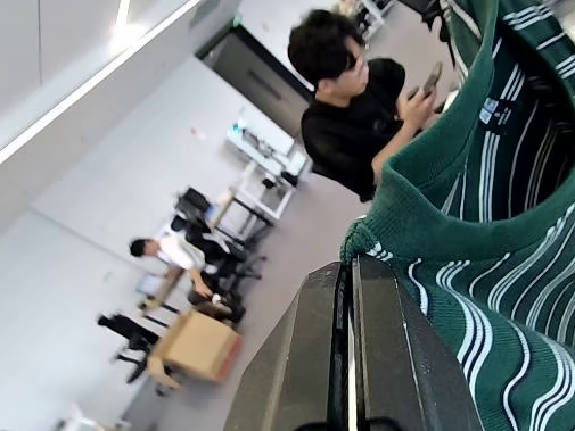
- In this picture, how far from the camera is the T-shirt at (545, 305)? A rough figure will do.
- roughly 15 cm
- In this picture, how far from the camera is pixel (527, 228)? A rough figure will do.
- roughly 12 cm
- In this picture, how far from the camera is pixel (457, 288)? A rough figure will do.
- roughly 11 cm
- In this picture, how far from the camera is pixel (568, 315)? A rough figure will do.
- roughly 16 cm
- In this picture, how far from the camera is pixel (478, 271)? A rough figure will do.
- roughly 12 cm
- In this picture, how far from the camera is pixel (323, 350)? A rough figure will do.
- roughly 6 cm
